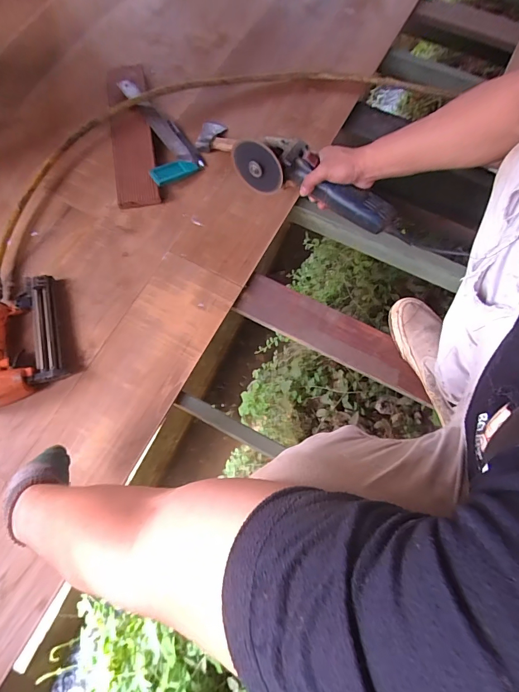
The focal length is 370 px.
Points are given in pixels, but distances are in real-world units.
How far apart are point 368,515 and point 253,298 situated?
59.0 centimetres

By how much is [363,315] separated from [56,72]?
4.777ft

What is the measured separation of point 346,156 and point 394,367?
1.213ft

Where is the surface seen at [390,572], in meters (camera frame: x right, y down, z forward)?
(0.049, 0.084, 0.138)

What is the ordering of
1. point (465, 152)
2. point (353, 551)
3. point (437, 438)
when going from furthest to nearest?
point (465, 152)
point (437, 438)
point (353, 551)

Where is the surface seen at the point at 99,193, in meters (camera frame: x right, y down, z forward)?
(-0.342, -0.324, 0.792)

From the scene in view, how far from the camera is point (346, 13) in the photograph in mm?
963

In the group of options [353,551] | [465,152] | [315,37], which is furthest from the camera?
[315,37]

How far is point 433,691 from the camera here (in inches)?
4.32

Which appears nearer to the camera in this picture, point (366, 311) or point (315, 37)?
point (315, 37)

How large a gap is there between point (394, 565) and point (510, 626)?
0.040m

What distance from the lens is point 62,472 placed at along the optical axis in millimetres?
447

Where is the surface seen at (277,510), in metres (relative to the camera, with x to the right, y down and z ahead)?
(0.009, 0.086, 0.194)

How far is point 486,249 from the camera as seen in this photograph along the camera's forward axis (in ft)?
1.351

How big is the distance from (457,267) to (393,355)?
0.732ft

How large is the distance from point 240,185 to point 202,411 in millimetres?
479

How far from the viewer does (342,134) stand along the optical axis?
863 mm

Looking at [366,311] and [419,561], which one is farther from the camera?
[366,311]

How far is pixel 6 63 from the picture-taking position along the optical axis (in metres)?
0.865

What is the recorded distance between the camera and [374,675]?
0.412ft

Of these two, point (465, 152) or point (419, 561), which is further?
point (465, 152)

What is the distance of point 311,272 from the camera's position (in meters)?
2.288

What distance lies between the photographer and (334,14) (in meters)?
0.959
